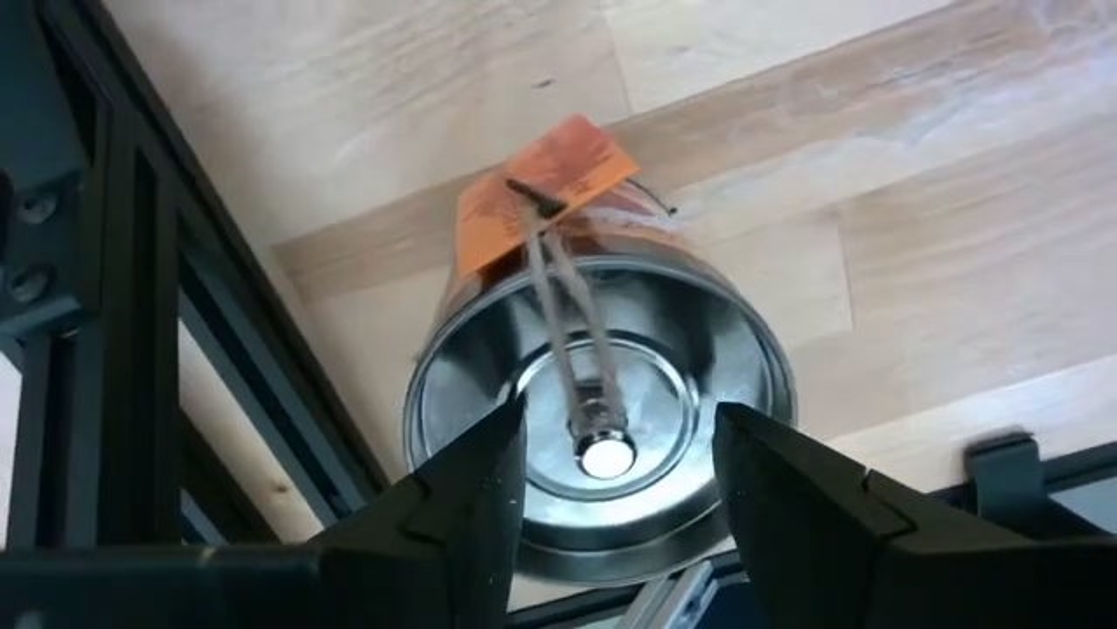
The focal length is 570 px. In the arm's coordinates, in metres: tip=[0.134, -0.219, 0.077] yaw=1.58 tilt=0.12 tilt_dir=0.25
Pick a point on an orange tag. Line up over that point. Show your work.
Orange tag: at (576, 163)
Spot straight below the gripper: (615, 419)
Gap right in the image ≈ -0.005 m
Gap up in the image ≈ 0.040 m
Image right, in the arm's axes = (cos(yaw), sin(yaw)) = (cos(1.58), sin(1.58)) = (-0.009, 1.000)
Image up, in the arm's axes = (-sin(yaw), cos(yaw)) = (-1.000, -0.009)
Move = gap right × image right + gap up × image up = -0.005 × (-0.009, 1.000) + 0.040 × (-1.000, -0.009) = (-0.040, -0.005) m
New position = tip + move = (0.134, -0.219) + (-0.040, -0.005) = (0.094, -0.224) m
Length of the move = √((-0.040)² + (-0.005)²) = 0.040 m
Lined up already (within 0.02 m)? 0.040 ≥ 0.02, so no
